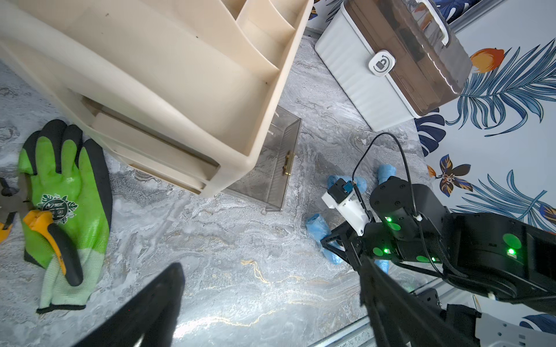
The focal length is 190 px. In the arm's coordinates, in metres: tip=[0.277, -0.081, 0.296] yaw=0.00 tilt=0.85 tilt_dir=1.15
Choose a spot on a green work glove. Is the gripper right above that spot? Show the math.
Green work glove: pixel (63, 192)
Where the gripper would land: (205, 239)
Offset right in the picture ~ -0.197 m
Offset up in the picture ~ 0.064 m
Picture right, in the arm's axes = (cos(yaw), sin(yaw)) = (cos(0.00), sin(0.00)) = (1.000, 0.000)
Picture up, in the arm's axes = (-sin(yaw), cos(yaw)) = (0.000, 1.000)
Move = offset right * picture right + offset up * picture up = -0.197 * (1.000, 0.000) + 0.064 * (0.000, 1.000) = (-0.197, 0.064) m
Target = tip + move = (0.277, -0.081) + (-0.197, 0.064) = (0.080, -0.017) m
Distance to move = sqrt((-0.197)**2 + 0.064**2) = 0.207 m
Lined up (within 0.02 m)? 0.207 >= 0.02, so no
